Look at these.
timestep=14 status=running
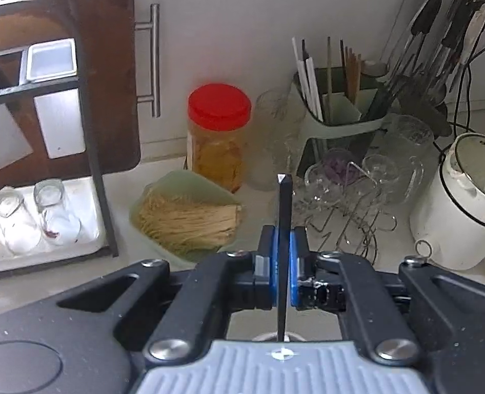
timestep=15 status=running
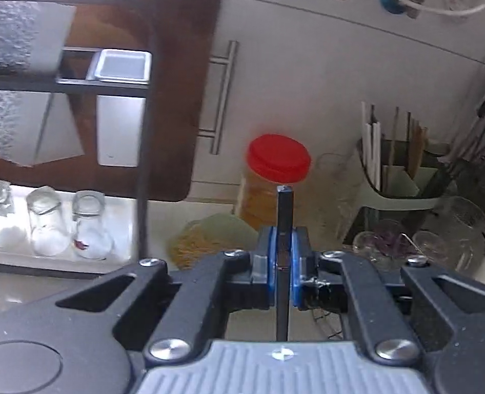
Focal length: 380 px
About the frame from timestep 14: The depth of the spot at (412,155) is 22.2 inches.
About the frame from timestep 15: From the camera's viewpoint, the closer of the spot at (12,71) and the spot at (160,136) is the spot at (12,71).
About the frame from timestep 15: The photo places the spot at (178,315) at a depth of 3.0 inches.
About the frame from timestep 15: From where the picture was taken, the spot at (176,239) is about 20.0 inches away.
